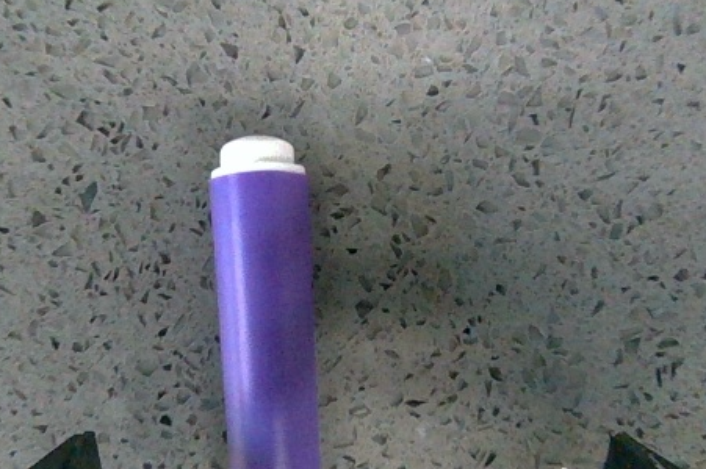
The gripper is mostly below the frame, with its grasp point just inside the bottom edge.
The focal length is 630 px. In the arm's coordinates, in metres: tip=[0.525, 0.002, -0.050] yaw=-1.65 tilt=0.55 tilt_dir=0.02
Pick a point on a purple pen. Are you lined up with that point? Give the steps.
Purple pen: at (260, 202)
Where the gripper would land: (341, 448)
Gap right in the picture: about -0.014 m
Gap up in the picture: about 0.040 m
Picture right, in the arm's axes = (cos(yaw), sin(yaw)) = (cos(-1.65), sin(-1.65)) = (-0.079, -0.997)
Picture up, in the arm's axes = (-sin(yaw), cos(yaw)) = (0.997, -0.079)
Move = gap right * picture right + gap up * picture up = -0.014 * (-0.079, -0.997) + 0.040 * (0.997, -0.079) = (0.041, 0.011) m
Target = tip + move = (0.525, 0.002) + (0.041, 0.011) = (0.566, 0.013) m
Distance to move = sqrt(0.041^2 + 0.011^2) = 0.042 m
Lined up (within 0.02 m)? 0.042 >= 0.02, so no
